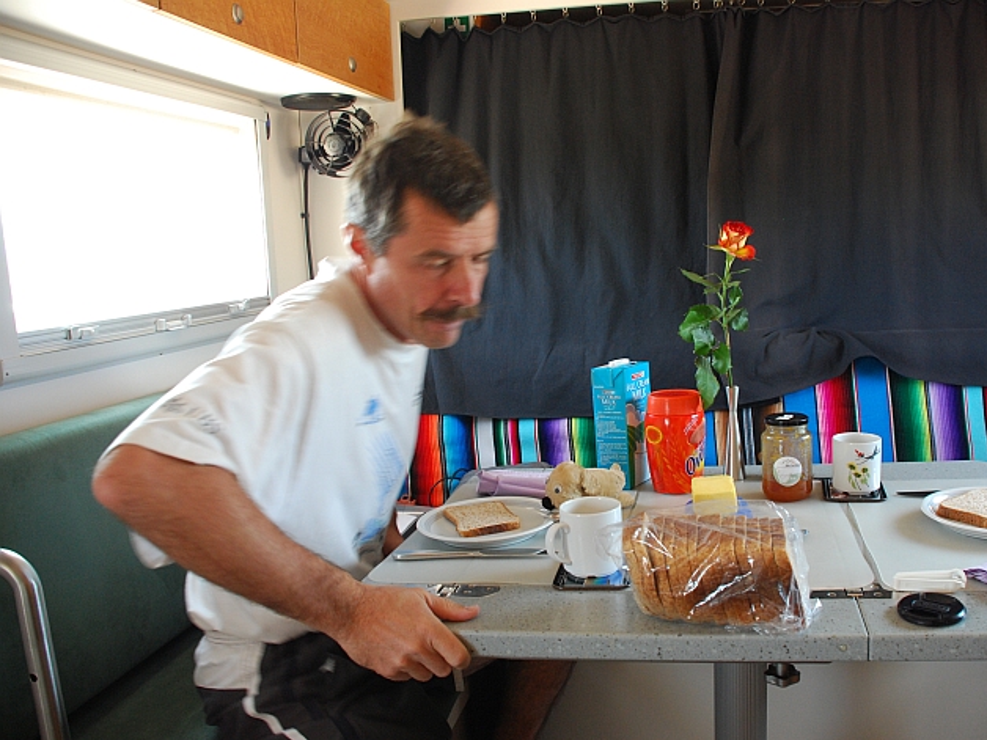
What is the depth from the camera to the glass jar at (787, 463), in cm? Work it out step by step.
Edges: (785, 412), (788, 502)
Physical span across the view ≈ 14.3 cm
Apparent span = sqrt((788 - 785)^2 + (502 - 412)^2) = 90 px
Focal length ≈ 850 px
Depth = focal length * physical span / apparent span = 850 * 14.3 / 90 = 135.1 cm
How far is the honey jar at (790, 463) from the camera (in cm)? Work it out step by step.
Edges: (784, 412), (788, 502)
Physical span across the view ≈ 14.2 cm
Apparent span = sqrt((788 - 784)^2 + (502 - 412)^2) = 90 px
Depth = focal length * physical span / apparent span = 850 * 14.2 / 90 = 134.1 cm
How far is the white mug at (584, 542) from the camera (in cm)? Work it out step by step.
Edges: (584, 496), (584, 578)
Physical span across the view ≈ 10.4 cm
Apparent span = 578 - 496 = 82 px
Depth = focal length * physical span / apparent span = 850 * 10.4 / 82 = 107.8 cm
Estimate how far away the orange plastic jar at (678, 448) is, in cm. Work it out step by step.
Edges: (674, 389), (674, 495)
Physical span across the view ≈ 17.6 cm
Apparent span = 495 - 389 = 106 px
Depth = focal length * physical span / apparent span = 850 * 17.6 / 106 = 141.1 cm
